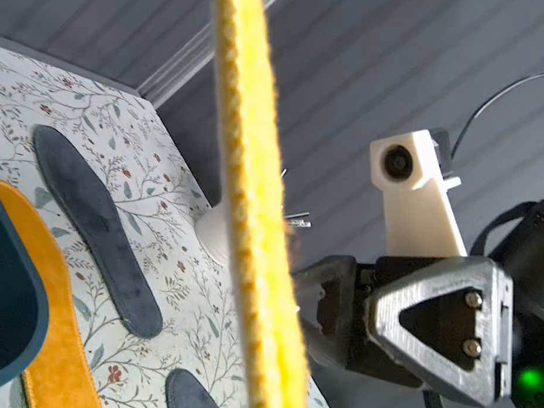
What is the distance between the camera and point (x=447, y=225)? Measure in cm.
22.0 cm
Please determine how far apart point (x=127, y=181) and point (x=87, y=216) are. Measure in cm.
13.0 cm
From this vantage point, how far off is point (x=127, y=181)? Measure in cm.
55.5 cm
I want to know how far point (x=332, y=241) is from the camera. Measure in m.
0.741 m
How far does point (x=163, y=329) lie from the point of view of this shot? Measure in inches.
17.7 in
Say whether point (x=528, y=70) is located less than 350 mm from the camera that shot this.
no
